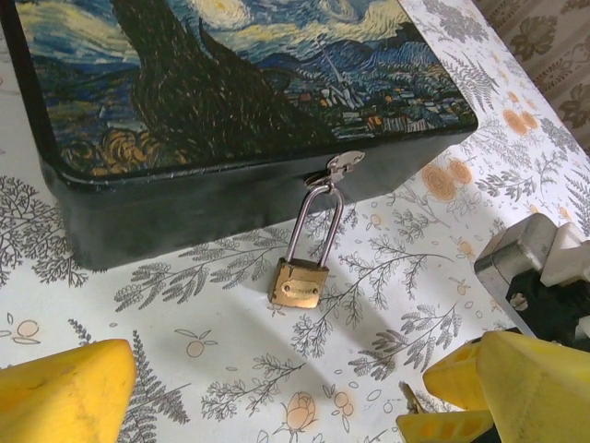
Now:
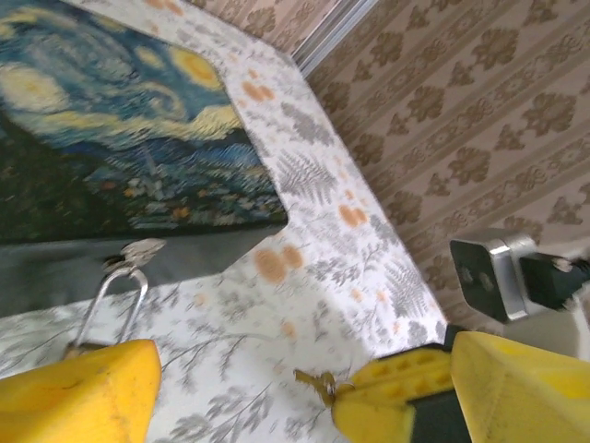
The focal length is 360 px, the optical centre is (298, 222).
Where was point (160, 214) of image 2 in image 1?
[357, 123]
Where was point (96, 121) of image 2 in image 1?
[279, 31]
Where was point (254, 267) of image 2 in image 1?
[424, 183]
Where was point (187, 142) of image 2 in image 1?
[363, 44]
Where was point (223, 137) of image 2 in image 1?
[395, 34]
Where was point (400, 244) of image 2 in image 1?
[581, 150]
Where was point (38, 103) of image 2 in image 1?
[228, 20]
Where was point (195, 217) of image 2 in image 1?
[389, 124]
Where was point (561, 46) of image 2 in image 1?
out of view
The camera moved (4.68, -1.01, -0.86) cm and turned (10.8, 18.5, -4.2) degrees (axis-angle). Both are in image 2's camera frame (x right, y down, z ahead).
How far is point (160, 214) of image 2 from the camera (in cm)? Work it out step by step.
Same point in image 1: (357, 123)
Lens distortion: small
Corrected for the turn = (357, 123) rotated by (-10.8, -18.5, 4.2) degrees = (244, 194)
Parallax in x = 244 - 160 = 84 px
Pixels from centre = 244 - 298 = -54 px
Depth = (focal length × move right - pixels from centre × move ahead) / parallax = (360 × 4.68 - (-54) × (-0.86)) / 84 = (1684.8 - 46.44) / 84 = 1638.36 / 84 = 19.5 cm
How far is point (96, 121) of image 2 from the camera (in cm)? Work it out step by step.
Same point in image 1: (279, 31)
Lens distortion: small
Corrected for the turn = (279, 31) rotated by (-10.8, -18.5, 4.2) degrees = (174, 97)
Parallax in x = 174 - 96 = 78 px
Pixels from centre = 174 - 298 = -124 px
Depth = (focal length × move right - pixels from centre × move ahead) / parallax = (360 × 4.68 - (-124) × (-0.86)) / 78 = (1684.8 - 106.64) / 78 = 1578.16 / 78 = 20.2 cm
